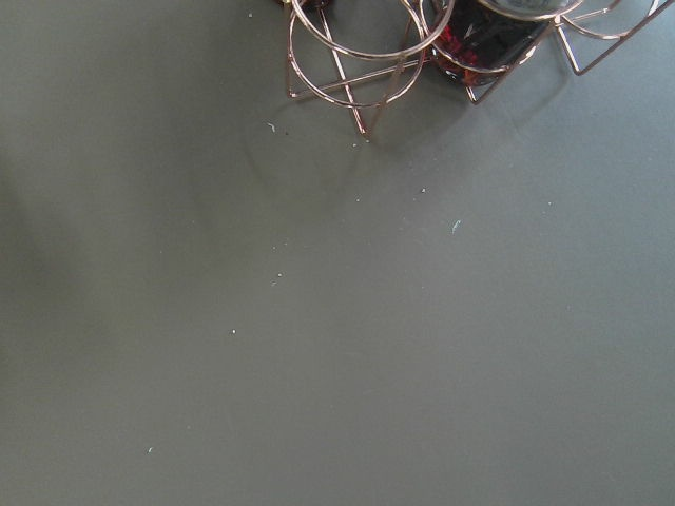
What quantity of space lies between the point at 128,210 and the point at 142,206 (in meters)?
0.010

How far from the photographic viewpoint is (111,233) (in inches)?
13.17

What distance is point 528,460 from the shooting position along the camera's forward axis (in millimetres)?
347

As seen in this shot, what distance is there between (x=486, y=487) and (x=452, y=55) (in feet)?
0.962

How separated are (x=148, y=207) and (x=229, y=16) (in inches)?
6.04

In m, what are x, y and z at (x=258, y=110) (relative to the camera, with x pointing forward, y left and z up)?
(0.355, 0.057, 0.106)

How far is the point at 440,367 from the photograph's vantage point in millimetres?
348

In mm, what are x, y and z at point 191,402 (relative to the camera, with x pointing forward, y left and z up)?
(327, 98, -98)

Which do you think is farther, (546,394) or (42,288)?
(546,394)

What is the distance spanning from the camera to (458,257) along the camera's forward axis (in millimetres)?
359

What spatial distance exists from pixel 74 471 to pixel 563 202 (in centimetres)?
39.0

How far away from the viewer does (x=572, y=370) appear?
1.176 feet

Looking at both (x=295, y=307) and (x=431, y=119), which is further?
(x=431, y=119)

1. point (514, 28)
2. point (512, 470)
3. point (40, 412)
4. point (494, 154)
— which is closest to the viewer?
point (514, 28)

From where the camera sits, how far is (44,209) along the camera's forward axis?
33.2cm

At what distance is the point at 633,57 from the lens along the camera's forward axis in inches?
15.53

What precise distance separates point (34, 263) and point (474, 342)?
30.7 centimetres

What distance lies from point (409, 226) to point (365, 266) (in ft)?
0.145

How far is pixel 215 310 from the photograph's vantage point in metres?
0.336

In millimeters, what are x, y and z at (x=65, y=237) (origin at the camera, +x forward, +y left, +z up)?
(331, 184, 12)

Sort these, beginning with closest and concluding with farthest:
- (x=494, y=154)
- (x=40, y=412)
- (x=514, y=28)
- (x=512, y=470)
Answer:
(x=514, y=28) < (x=40, y=412) < (x=512, y=470) < (x=494, y=154)

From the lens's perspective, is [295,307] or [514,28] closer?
[514,28]

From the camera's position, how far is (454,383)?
1.141 ft
